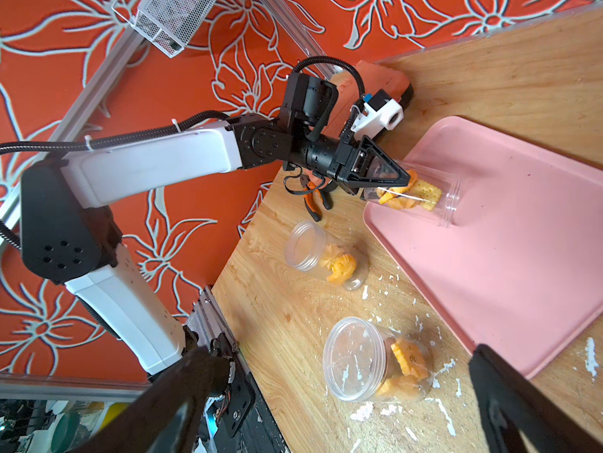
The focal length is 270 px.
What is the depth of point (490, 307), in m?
0.296
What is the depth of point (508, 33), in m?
0.456
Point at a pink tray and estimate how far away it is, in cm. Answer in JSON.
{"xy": [558, 231], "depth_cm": 28.5}
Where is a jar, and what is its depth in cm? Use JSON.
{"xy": [377, 365], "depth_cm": 23.2}
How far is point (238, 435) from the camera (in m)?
0.450
